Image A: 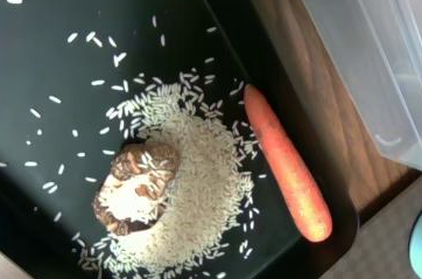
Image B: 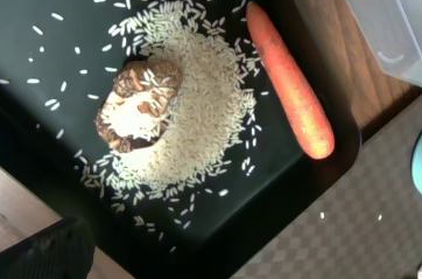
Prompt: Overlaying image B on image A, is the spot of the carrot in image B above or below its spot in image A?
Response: Above.

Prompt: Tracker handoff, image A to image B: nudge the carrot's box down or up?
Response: Up.

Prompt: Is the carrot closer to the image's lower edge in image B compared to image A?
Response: No.

